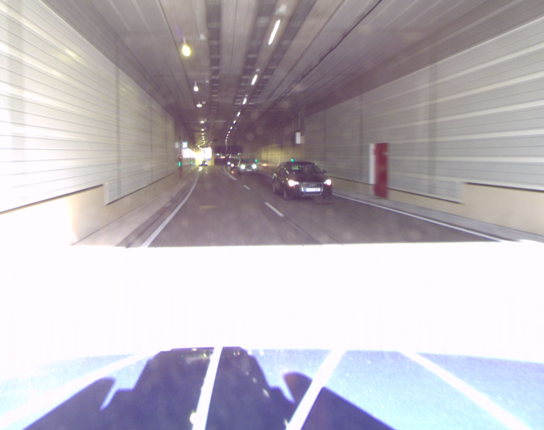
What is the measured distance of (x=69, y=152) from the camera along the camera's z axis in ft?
19.7

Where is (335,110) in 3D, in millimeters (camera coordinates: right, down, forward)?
(3077, -5187, 18060)

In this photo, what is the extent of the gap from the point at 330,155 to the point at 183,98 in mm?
8318

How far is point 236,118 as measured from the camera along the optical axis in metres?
29.4

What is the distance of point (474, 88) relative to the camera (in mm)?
8497

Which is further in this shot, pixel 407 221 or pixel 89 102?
pixel 407 221

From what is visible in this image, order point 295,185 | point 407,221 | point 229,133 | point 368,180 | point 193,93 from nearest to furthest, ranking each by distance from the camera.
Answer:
point 407,221 → point 295,185 → point 368,180 → point 193,93 → point 229,133

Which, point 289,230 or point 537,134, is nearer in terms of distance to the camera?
point 537,134

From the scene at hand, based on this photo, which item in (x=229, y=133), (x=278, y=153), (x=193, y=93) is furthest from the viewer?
(x=229, y=133)

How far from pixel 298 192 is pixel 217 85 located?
5871mm

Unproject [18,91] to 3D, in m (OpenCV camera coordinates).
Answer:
(-3.45, -1.64, 4.28)

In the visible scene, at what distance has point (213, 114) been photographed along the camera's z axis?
82.4 feet

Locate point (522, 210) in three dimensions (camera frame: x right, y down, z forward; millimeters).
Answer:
(4605, -158, 7583)

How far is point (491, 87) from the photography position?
798cm

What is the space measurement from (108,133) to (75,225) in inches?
113

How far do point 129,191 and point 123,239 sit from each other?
3411 millimetres

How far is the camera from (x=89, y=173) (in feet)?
23.2

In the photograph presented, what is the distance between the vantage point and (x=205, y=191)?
18398mm

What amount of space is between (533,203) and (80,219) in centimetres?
847

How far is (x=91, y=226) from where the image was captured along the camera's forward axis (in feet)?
24.1

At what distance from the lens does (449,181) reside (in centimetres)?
969

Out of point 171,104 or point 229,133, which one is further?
point 229,133

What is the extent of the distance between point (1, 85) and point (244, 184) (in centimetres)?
1961
